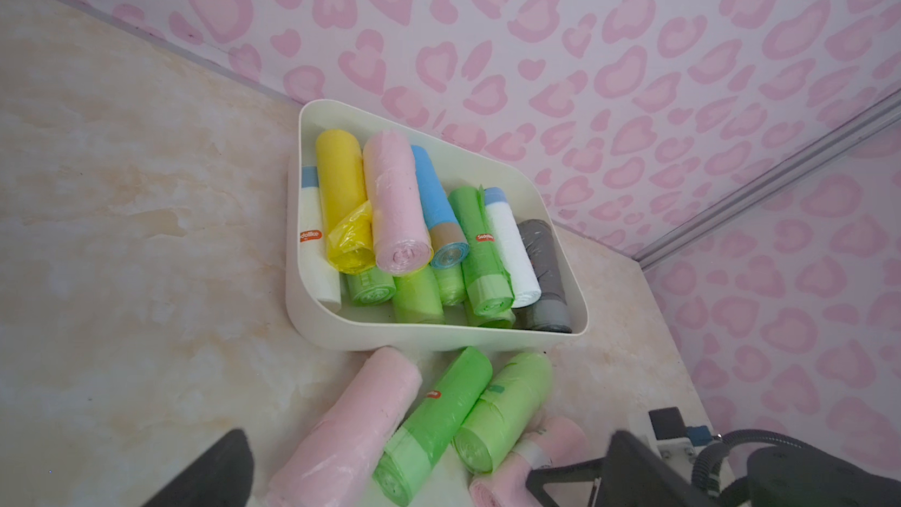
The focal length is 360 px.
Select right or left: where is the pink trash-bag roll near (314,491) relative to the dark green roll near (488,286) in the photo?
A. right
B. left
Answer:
B. left
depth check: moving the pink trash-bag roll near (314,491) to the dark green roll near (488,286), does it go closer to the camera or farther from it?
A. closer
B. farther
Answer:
B. farther
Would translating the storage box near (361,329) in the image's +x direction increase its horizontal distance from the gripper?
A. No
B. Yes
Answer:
A. No
